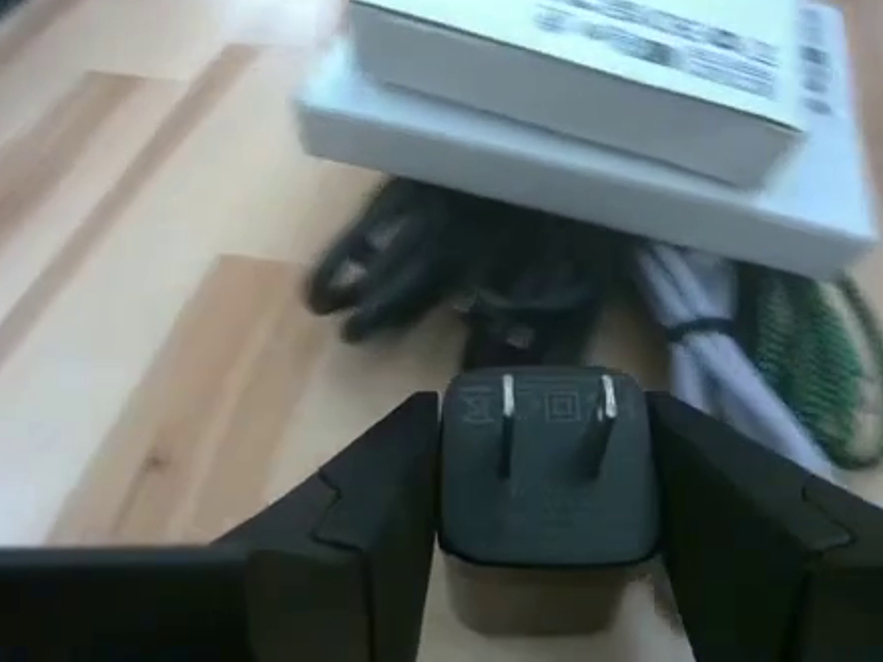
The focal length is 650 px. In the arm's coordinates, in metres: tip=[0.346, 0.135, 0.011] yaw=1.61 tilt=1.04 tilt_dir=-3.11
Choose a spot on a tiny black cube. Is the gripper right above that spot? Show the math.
Tiny black cube: pixel (526, 482)
Where the gripper would land: (544, 414)
Gap right in the picture: about -0.005 m
Gap up in the picture: about -0.018 m
Picture right, in the arm's axes = (cos(yaw), sin(yaw)) = (cos(1.61), sin(1.61)) = (-0.039, 0.999)
Picture up, in the arm's axes = (-sin(yaw), cos(yaw)) = (-0.999, -0.039)
Move = gap right * picture right + gap up * picture up = -0.005 * (-0.039, 0.999) + (-0.018) * (-0.999, -0.039) = (0.018, -0.004) m
Goal = tip + move = (0.346, 0.135) + (0.018, -0.004) = (0.364, 0.131) m
Length of the move = sqrt(0.018^2 + (-0.004)^2) = 0.018 m
Lined up (within 0.02 m)? 0.018 < 0.02, so yes
